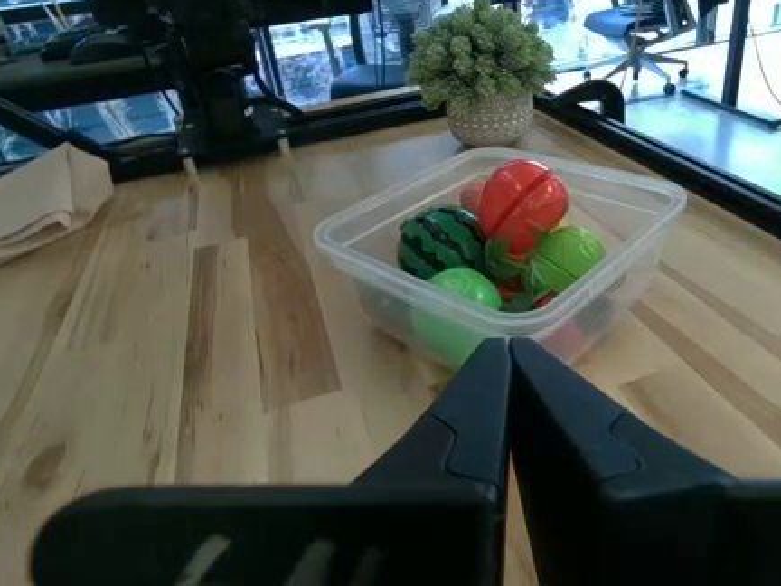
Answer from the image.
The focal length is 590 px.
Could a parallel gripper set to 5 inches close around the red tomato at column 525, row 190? Yes.
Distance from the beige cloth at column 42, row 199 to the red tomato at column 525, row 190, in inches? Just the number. 17.5
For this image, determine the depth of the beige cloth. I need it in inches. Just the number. 20.4
